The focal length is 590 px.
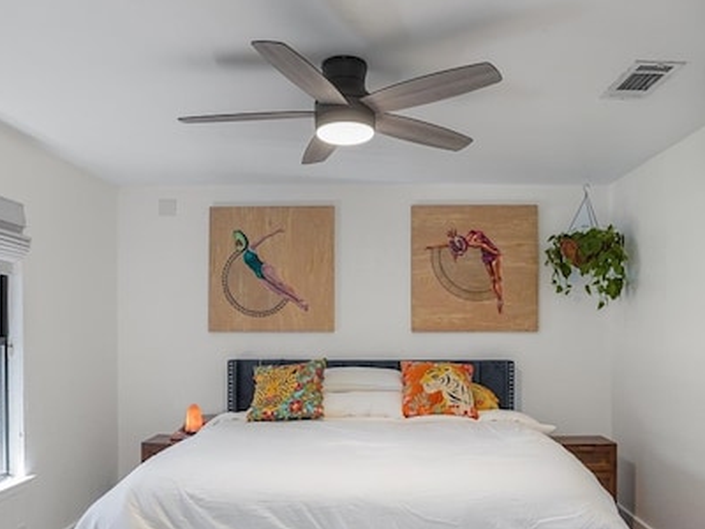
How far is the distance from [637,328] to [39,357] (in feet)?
11.8

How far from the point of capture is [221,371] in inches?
169

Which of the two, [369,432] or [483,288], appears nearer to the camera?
[369,432]

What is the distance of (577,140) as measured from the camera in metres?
3.24

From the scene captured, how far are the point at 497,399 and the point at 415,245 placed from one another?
48.8 inches

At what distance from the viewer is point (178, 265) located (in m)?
4.39

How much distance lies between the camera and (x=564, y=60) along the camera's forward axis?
2.30 metres

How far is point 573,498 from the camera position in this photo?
81.7 inches

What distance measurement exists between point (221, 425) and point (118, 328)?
1424mm

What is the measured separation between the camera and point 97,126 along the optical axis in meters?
3.12

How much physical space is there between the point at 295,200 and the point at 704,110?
264 cm

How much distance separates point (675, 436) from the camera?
310 centimetres

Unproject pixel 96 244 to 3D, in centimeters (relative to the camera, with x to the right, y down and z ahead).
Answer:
(-172, -12, 410)

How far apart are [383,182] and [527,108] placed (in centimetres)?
160

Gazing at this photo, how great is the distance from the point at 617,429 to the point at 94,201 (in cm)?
391

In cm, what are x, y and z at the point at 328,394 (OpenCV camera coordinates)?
(-15, 85, 379)

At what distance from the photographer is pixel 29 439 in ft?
10.6

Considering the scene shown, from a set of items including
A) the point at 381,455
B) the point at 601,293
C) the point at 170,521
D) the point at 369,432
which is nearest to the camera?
the point at 170,521

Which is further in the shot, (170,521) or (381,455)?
(381,455)

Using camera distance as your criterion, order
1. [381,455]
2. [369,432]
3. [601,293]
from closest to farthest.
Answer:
1. [381,455]
2. [369,432]
3. [601,293]

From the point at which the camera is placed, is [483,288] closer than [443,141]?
No

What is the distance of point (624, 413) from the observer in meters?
3.82

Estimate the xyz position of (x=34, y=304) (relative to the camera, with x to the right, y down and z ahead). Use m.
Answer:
(-1.76, 0.23, 3.36)
